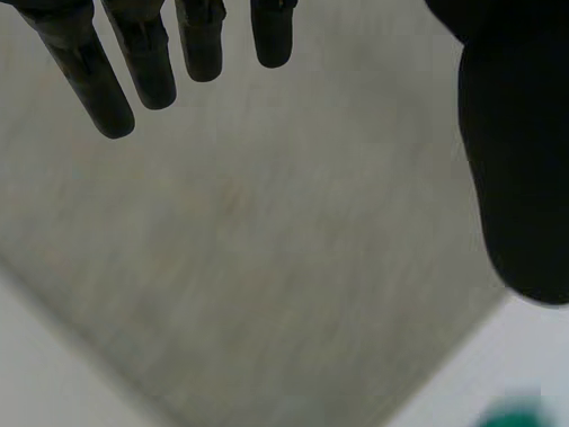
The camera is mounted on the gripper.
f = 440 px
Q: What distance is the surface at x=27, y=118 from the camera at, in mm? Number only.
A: 635
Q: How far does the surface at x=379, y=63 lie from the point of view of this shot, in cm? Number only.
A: 65.8
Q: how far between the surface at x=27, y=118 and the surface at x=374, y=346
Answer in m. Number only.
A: 0.602
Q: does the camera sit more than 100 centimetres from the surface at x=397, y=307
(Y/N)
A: N
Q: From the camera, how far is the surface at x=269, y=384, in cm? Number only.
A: 64.7
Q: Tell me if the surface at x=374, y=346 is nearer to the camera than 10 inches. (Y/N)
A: N
